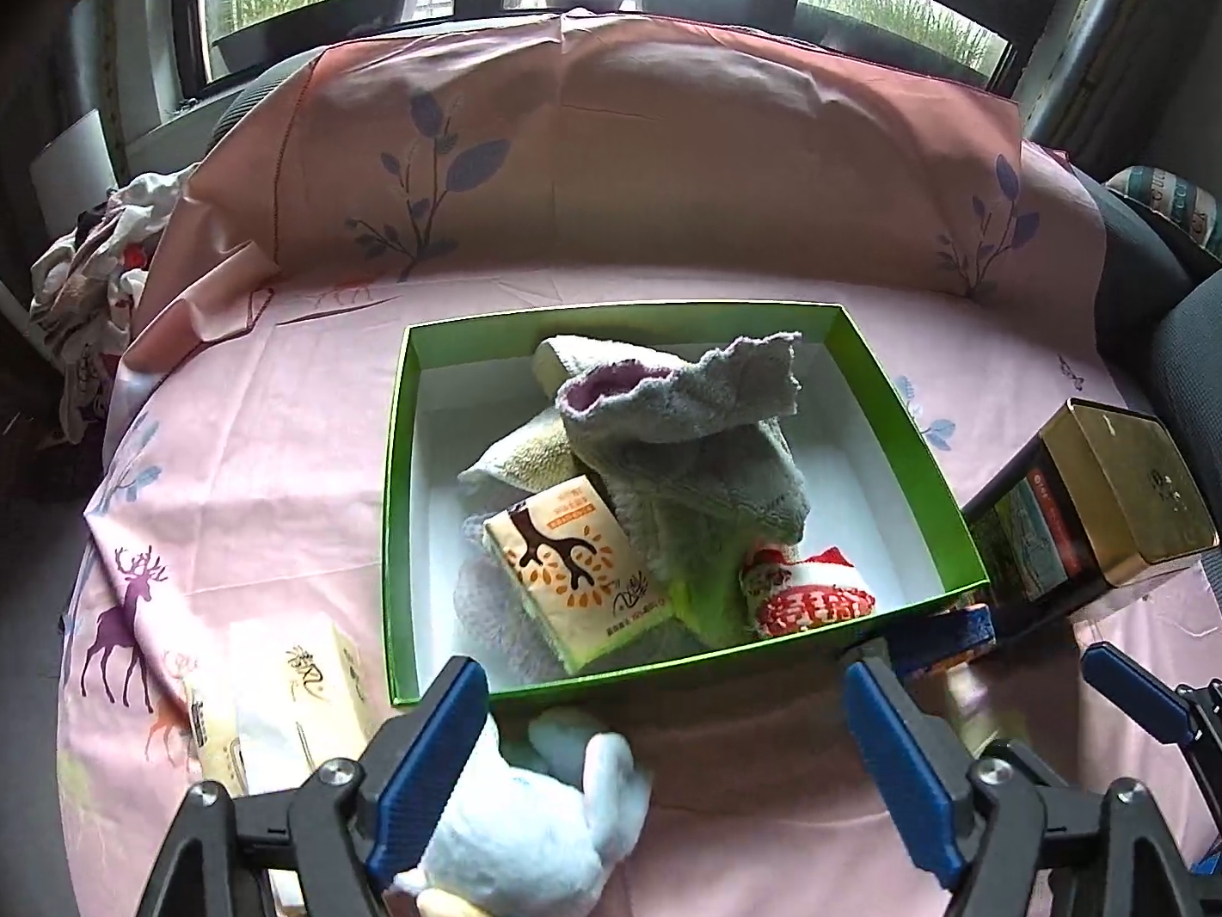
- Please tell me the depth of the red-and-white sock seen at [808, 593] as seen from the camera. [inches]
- I'd say 9.1 inches.
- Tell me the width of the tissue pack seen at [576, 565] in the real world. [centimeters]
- 5.3 centimeters
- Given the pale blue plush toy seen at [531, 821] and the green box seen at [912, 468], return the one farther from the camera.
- The green box is farther.
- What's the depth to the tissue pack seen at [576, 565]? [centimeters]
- Looks like 21.0 centimeters.
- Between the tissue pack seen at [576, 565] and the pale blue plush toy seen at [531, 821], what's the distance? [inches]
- I'd say 4.1 inches.
